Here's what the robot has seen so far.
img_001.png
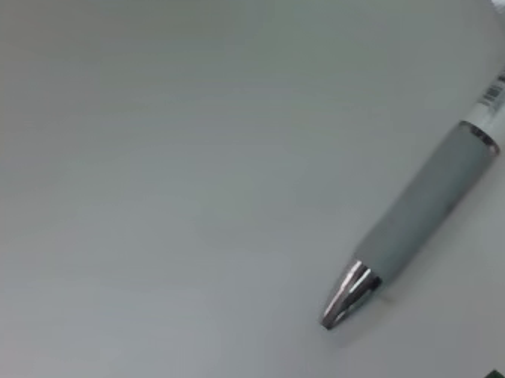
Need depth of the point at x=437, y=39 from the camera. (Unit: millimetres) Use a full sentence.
The point at x=437, y=39 lies at roughly 210 millimeters from the camera.
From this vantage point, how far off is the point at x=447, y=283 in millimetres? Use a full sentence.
The distance between the camera and the point at x=447, y=283 comes out to 203 millimeters.
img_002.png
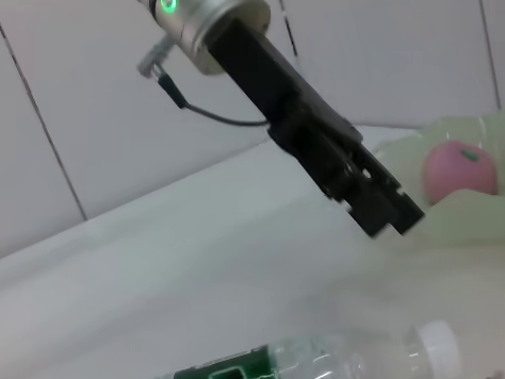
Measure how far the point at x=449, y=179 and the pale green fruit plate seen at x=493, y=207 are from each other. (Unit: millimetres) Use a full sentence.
The real-world distance between the point at x=449, y=179 and the pale green fruit plate seen at x=493, y=207 is approximately 97 millimeters.
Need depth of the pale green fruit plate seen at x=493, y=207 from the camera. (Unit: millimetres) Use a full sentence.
From the lens, the pale green fruit plate seen at x=493, y=207 is about 460 millimeters away.
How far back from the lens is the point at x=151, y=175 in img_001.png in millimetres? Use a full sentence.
Looking through the camera, the point at x=151, y=175 in img_001.png is about 211 millimeters away.
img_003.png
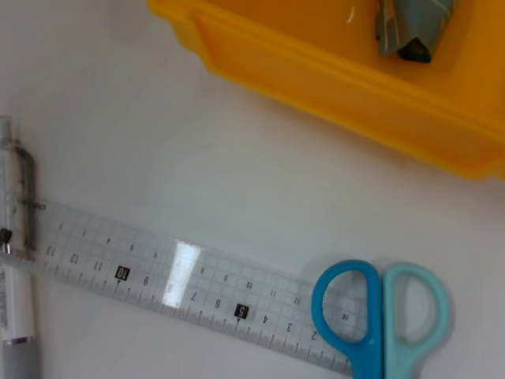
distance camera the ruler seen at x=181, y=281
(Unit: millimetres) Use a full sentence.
The photo places the ruler seen at x=181, y=281 at a depth of 191 millimeters.
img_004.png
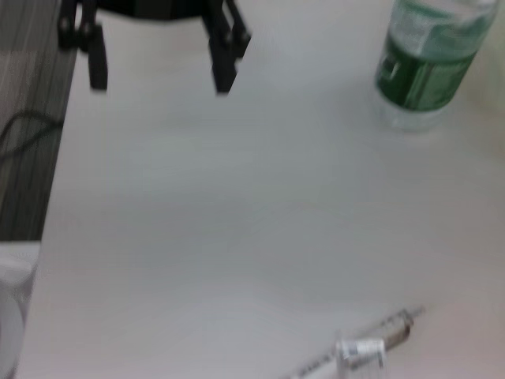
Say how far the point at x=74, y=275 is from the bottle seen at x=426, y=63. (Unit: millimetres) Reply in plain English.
Straight-line distance, the point at x=74, y=275 to the bottle seen at x=426, y=63: 267 millimeters.
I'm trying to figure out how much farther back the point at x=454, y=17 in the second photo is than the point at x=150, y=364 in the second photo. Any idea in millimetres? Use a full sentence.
Along the optical axis, the point at x=454, y=17 in the second photo is offset behind the point at x=150, y=364 in the second photo by 230 millimeters.
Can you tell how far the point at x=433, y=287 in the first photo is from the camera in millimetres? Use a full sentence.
From where the picture was taken, the point at x=433, y=287 in the first photo is about 203 millimeters away.
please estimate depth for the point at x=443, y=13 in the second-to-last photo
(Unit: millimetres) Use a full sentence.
From where the picture was taken, the point at x=443, y=13 in the second-to-last photo is about 189 millimeters away.
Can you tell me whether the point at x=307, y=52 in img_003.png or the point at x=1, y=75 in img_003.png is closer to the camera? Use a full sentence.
Weighing the point at x=307, y=52 in img_003.png against the point at x=1, y=75 in img_003.png for camera distance, the nearer is the point at x=307, y=52 in img_003.png.
